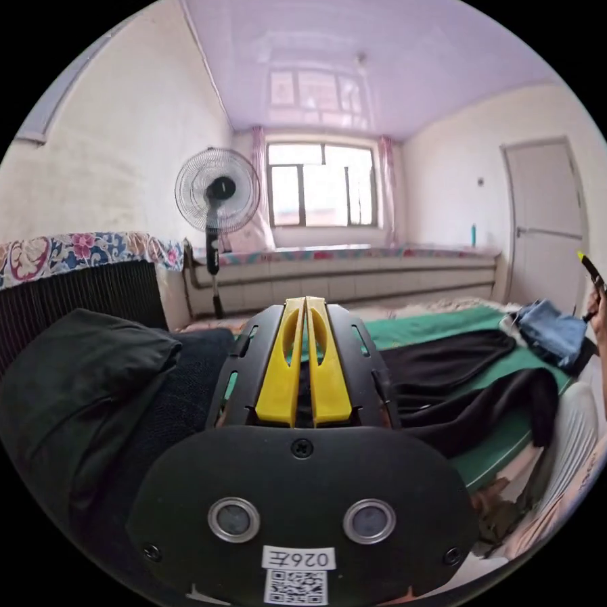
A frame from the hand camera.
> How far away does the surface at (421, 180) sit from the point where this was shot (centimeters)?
349.0 centimeters from the camera.
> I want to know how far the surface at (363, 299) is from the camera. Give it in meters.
The depth is 2.145 meters.
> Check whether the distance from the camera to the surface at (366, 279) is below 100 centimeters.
no
